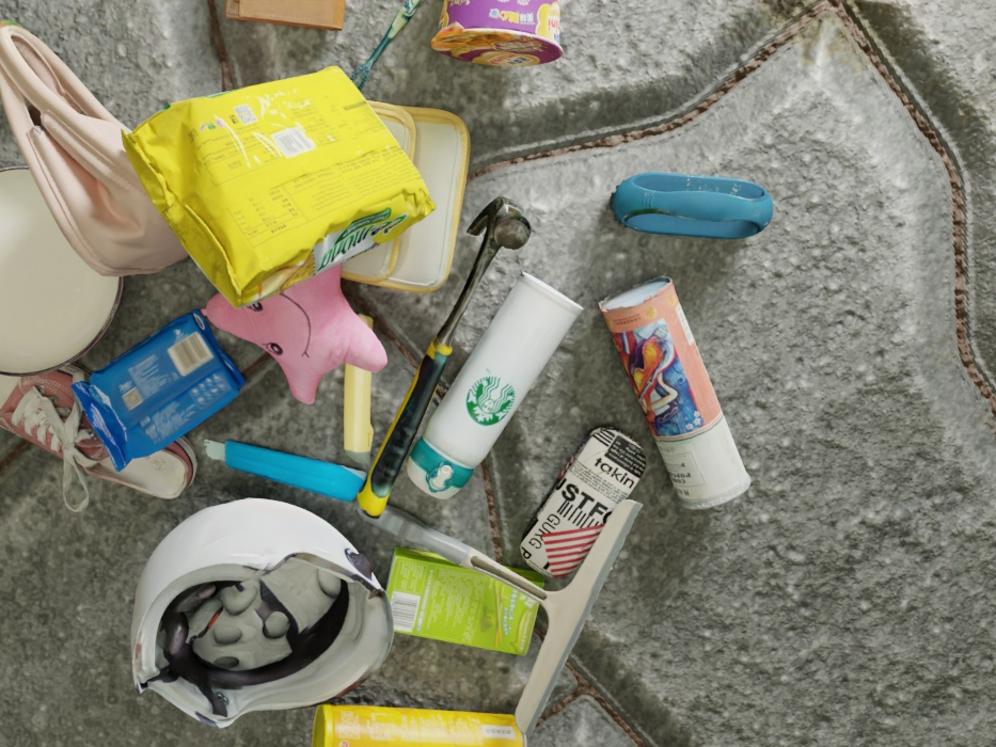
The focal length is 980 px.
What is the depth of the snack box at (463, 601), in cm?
100.7
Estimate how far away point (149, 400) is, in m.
0.88
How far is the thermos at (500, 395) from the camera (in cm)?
92.5
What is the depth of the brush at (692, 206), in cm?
87.7
